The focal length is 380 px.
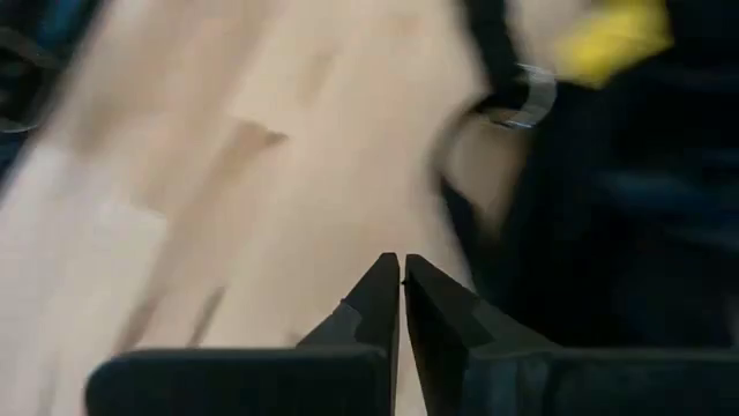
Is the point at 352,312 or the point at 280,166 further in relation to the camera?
the point at 280,166

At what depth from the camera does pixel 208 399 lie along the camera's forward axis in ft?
0.11

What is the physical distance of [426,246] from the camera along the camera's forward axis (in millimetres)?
221

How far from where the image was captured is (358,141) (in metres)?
0.23

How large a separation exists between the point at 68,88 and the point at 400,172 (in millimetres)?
208

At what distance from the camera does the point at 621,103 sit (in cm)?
17.9

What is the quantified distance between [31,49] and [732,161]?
0.34 metres

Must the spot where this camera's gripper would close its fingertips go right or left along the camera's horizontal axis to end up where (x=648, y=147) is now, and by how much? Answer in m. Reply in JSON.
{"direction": "right", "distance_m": 0.120}

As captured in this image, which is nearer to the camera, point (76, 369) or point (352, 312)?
point (352, 312)

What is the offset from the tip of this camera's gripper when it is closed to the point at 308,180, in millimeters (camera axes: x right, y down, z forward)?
(-46, -35, 114)

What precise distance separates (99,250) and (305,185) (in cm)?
12.4

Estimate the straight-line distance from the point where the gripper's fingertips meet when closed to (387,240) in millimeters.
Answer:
111

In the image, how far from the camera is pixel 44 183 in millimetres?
218

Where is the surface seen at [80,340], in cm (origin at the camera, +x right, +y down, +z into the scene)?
(-16.2, 7.4, 20.9)

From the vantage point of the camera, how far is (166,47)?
0.23 meters

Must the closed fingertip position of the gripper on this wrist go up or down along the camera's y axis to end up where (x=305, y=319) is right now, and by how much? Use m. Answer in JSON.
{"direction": "down", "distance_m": 0.045}

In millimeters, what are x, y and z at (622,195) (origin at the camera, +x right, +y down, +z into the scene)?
(121, -6, 177)

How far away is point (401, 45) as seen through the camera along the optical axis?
23.5cm

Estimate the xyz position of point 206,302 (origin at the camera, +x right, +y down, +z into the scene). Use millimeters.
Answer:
(-93, 53, 213)

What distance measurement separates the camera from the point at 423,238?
221mm

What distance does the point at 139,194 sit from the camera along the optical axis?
21.9 cm

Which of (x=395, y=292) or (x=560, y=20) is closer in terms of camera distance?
(x=395, y=292)

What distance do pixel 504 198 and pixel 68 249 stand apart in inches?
10.09

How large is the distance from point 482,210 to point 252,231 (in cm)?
13.6

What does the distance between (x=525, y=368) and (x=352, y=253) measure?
0.590 feet
